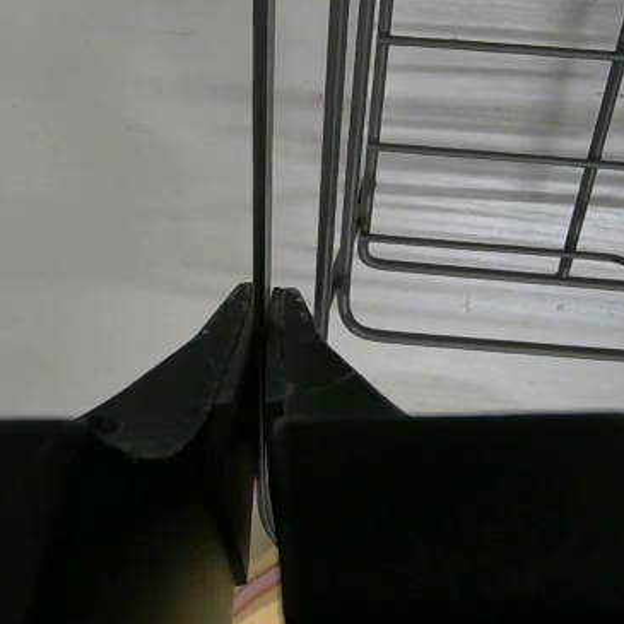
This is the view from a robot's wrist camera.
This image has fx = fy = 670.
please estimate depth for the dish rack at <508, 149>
around 212 mm
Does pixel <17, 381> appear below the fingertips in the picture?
yes
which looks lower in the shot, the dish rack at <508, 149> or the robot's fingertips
the robot's fingertips
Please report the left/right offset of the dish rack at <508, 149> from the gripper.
right 75 mm
